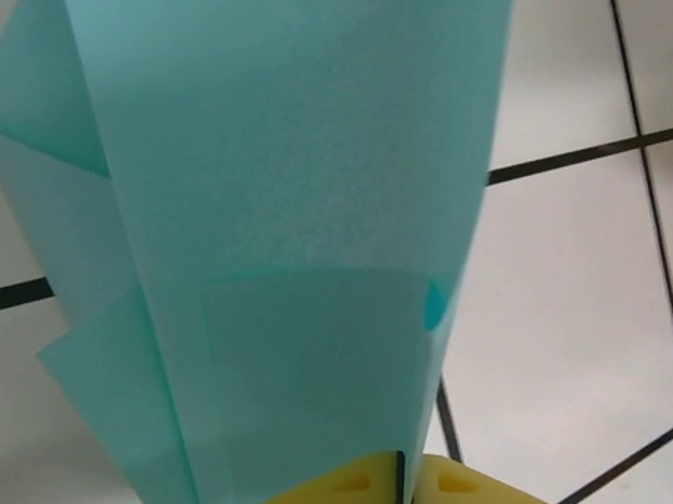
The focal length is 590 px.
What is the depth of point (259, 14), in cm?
12.9
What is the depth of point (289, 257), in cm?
13.3
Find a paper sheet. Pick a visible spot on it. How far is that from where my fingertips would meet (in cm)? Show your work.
Where the fingertips would meet: pixel (405, 483), depth ≈ 9.4 cm
Paper sheet: pixel (281, 179), depth ≈ 13.3 cm
Ahead = object depth - fingertip depth = 13.3 - 9.4 = 3.9 cm
Right of the fingertips ≈ -2.7 cm
Down from the fingertips ≈ -5.5 cm
Straight-line distance = sqrt(ahead^2 + right^2 + down^2) = sqrt(3.9^2 + (-2.7)^2 + (-5.5)^2) = 7.3 cm
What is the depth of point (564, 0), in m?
0.180
